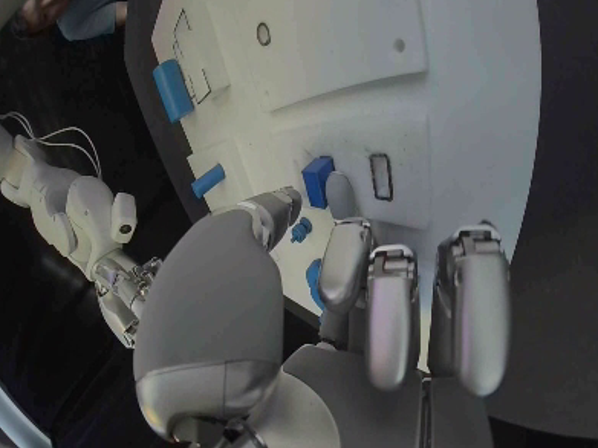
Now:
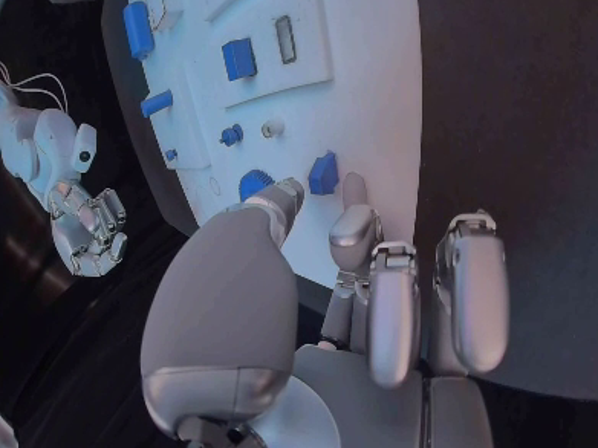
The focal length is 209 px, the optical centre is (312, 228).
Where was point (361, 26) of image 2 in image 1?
[468, 188]
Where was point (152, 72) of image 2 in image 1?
[193, 134]
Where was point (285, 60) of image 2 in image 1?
[378, 196]
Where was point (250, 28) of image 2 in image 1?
[332, 146]
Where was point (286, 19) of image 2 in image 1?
[385, 157]
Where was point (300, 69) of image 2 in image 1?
[396, 210]
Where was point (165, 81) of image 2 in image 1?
[214, 155]
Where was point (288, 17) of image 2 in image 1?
[387, 157]
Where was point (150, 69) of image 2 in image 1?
[191, 130]
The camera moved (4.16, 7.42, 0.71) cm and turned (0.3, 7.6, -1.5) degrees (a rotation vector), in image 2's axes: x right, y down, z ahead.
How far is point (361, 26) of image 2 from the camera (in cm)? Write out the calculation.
Match in image 1: (468, 188)
Lens distortion: too large to triangulate
Depth by eye ≈ 9.1 cm
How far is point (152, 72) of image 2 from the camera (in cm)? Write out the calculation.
Match in image 1: (193, 134)
Lens distortion: too large to triangulate
Depth by eye ≈ 21.2 cm
